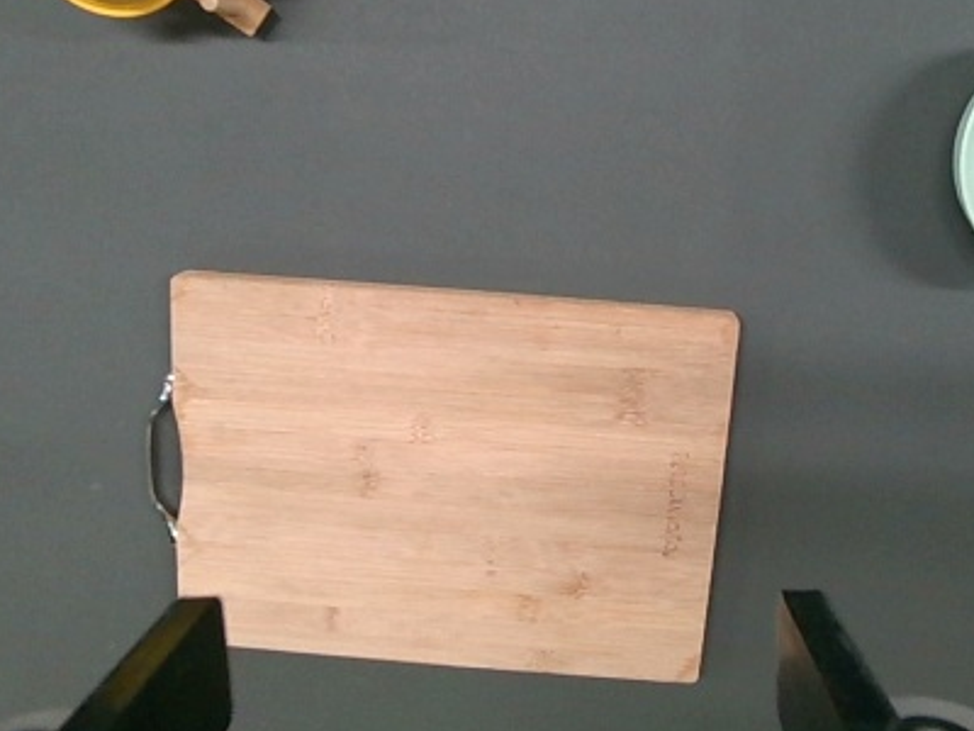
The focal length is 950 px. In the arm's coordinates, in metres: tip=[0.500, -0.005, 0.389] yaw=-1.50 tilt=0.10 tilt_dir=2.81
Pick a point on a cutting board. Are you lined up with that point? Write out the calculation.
Cutting board: at (437, 476)
Going straight down, the gripper lands at: (574, 281)
Offset right in the picture ~ -0.085 m
Offset up in the picture ~ -0.117 m
Picture right, in the arm's axes = (cos(yaw), sin(yaw)) = (cos(-1.50), sin(-1.50)) = (0.071, -0.997)
Picture up, in the arm's axes = (-sin(yaw), cos(yaw)) = (0.997, 0.071)
Move = offset right * picture right + offset up * picture up = -0.085 * (0.071, -0.997) + (-0.117) * (0.997, 0.071) = (-0.123, 0.076) m
Target = tip + move = (0.500, -0.005) + (-0.123, 0.076) = (0.377, 0.071) m
Length of the move = sqrt((-0.123)**2 + 0.076**2) = 0.145 m
Lined up (within 0.02 m)? 0.145 >= 0.02, so no
